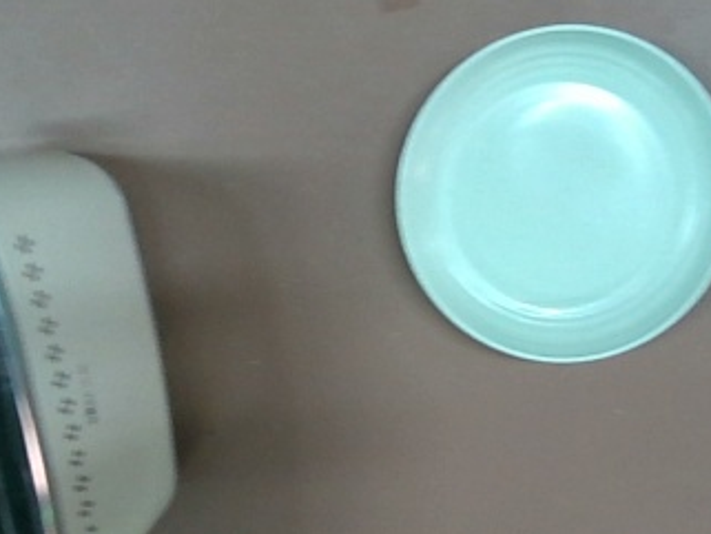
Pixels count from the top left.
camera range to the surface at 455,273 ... 20.7 in
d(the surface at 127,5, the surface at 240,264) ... 6.7 in
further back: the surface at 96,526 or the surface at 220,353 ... the surface at 220,353
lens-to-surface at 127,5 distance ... 21.1 in
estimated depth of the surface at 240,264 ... 21.8 in
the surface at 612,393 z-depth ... 21.3 in
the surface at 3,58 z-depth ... 21.6 in
